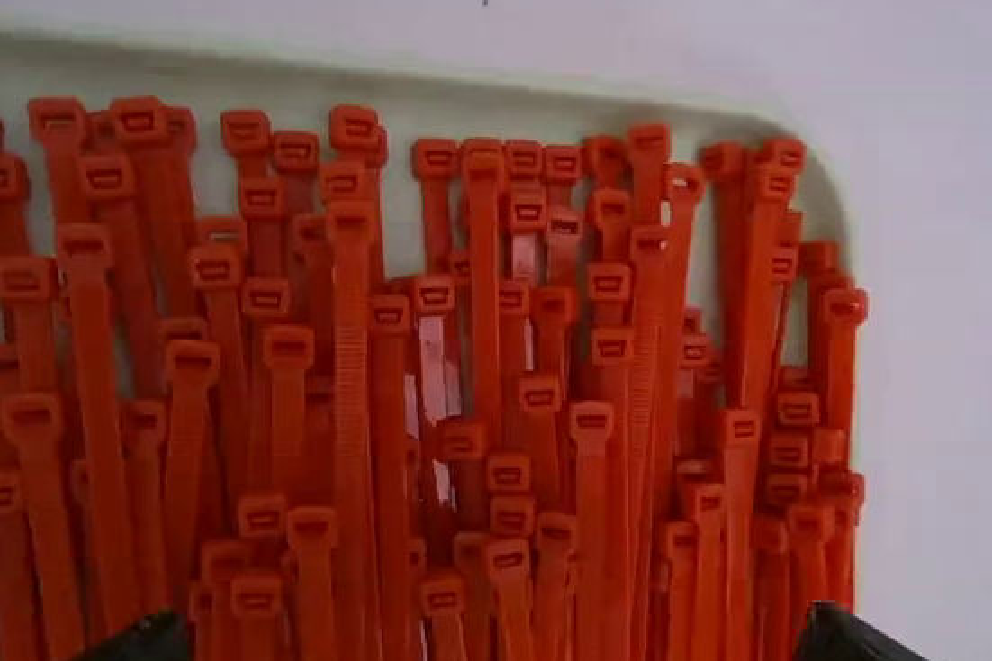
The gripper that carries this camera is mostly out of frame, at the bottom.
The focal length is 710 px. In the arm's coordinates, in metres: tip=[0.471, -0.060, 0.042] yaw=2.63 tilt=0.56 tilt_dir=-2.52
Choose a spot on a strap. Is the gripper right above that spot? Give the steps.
Strap: at (81, 244)
Spot straight below the gripper: (430, 570)
Gap right in the image: about -0.064 m
Gap up in the image: about 0.063 m
Image right, in the arm's axes = (cos(yaw), sin(yaw)) = (cos(2.63), sin(2.63)) = (-0.872, 0.490)
Image up, in the arm's axes = (-sin(yaw), cos(yaw)) = (-0.490, -0.872)
Move = gap right * image right + gap up * image up = -0.064 * (-0.872, 0.490) + 0.063 * (-0.490, -0.872) = (0.025, -0.086) m
Target = tip + move = (0.471, -0.060) + (0.025, -0.086) = (0.496, -0.146) m
Length of the move = sqrt(0.025^2 + (-0.086)^2) = 0.090 m
Lined up (within 0.02 m)? 0.090 >= 0.02, so no
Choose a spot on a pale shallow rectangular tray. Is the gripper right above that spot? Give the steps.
Pale shallow rectangular tray: at (17, 67)
Spot straight below the gripper: (430, 570)
Gap right in the image: about -0.077 m
Gap up in the image: about 0.097 m
Image right, in the arm's axes = (cos(yaw), sin(yaw)) = (cos(2.63), sin(2.63)) = (-0.872, 0.490)
Image up, in the arm's axes = (-sin(yaw), cos(yaw)) = (-0.490, -0.872)
Move = gap right * image right + gap up * image up = -0.077 * (-0.872, 0.490) + 0.097 * (-0.490, -0.872) = (0.020, -0.122) m
Target = tip + move = (0.471, -0.060) + (0.020, -0.122) = (0.491, -0.182) m
Length of the move = sqrt(0.020^2 + (-0.122)^2) = 0.124 m
Lined up (within 0.02 m)? 0.124 >= 0.02, so no
